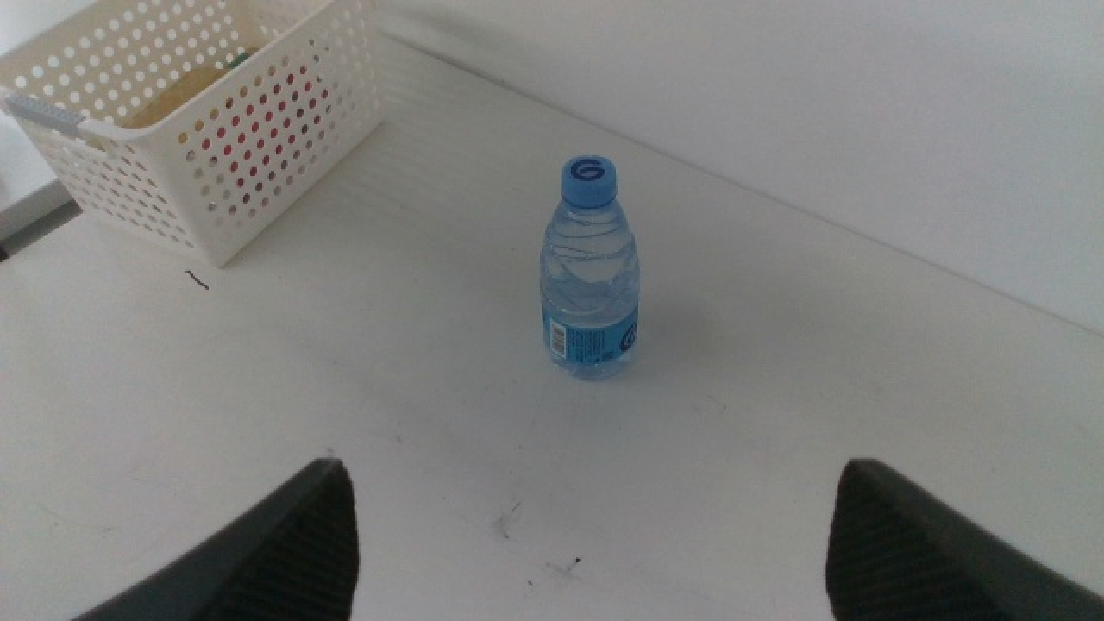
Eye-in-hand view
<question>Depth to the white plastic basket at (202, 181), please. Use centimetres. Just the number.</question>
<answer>56.3</answer>
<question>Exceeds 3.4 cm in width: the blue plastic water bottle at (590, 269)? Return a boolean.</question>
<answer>true</answer>
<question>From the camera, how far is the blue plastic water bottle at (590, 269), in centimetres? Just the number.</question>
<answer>46.3</answer>
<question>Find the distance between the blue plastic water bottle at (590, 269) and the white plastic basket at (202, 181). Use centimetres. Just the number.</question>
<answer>30.0</answer>
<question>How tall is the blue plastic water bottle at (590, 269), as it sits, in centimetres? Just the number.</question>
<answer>17.6</answer>
